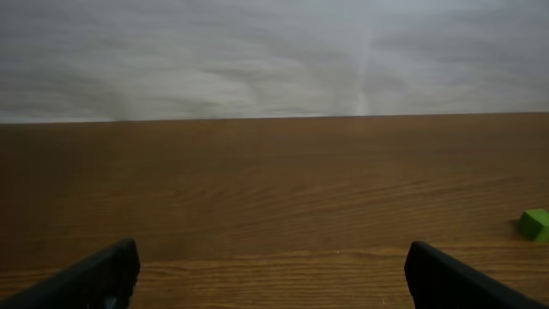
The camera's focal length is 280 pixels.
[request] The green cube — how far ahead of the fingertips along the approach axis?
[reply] 20.6 centimetres
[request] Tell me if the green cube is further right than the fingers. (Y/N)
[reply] Y
